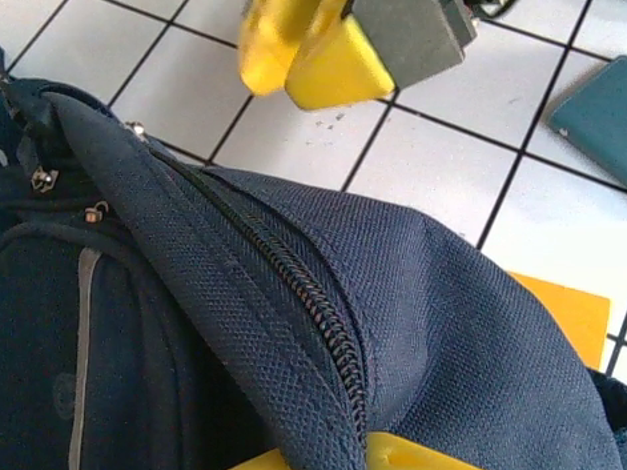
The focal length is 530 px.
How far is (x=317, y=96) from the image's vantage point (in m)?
0.208

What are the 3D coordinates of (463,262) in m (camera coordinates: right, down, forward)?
(0.034, 0.006, 0.117)

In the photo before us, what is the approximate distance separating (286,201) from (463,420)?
2.14 inches

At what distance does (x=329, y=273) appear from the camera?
0.091 metres

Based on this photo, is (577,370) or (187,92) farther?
(187,92)

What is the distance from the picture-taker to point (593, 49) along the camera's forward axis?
39.1cm

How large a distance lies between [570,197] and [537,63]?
11.2 cm

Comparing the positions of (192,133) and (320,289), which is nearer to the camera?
(320,289)

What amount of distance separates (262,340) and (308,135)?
0.325 m

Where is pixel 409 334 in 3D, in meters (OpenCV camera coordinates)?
(0.019, 0.020, 0.101)

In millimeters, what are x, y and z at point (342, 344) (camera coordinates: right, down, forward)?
(5, 17, 80)

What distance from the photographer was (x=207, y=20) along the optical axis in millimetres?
446

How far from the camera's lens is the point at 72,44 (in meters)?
0.452

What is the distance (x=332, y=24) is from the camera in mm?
194

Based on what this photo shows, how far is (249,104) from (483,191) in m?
0.185

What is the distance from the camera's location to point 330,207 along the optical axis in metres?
0.108

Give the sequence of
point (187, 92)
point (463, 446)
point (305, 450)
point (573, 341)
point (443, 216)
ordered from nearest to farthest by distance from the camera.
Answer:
point (305, 450), point (463, 446), point (573, 341), point (443, 216), point (187, 92)

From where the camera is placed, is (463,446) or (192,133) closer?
(463,446)

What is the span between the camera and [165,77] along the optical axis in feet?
1.402

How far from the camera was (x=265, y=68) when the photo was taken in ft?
0.814

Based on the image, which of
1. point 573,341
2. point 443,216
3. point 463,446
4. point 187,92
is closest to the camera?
point 463,446

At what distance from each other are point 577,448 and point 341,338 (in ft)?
0.195

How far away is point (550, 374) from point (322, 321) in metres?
0.056
